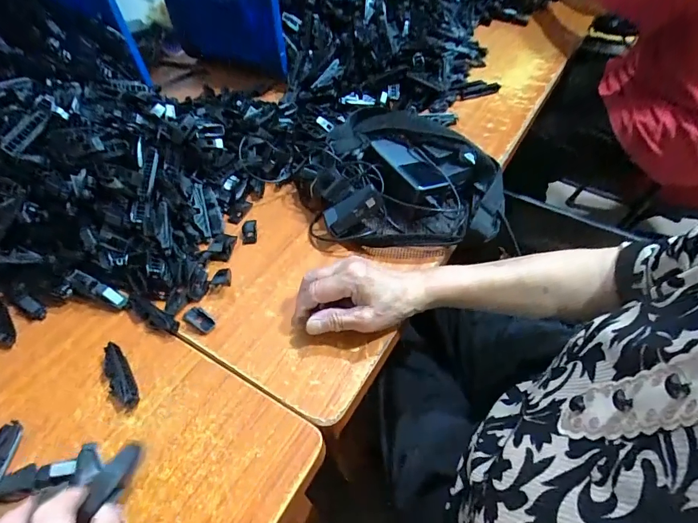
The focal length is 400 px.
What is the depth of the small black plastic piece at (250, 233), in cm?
52.6
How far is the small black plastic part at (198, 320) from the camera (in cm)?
43.3
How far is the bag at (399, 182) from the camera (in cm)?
53.7
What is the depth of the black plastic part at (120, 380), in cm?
39.5
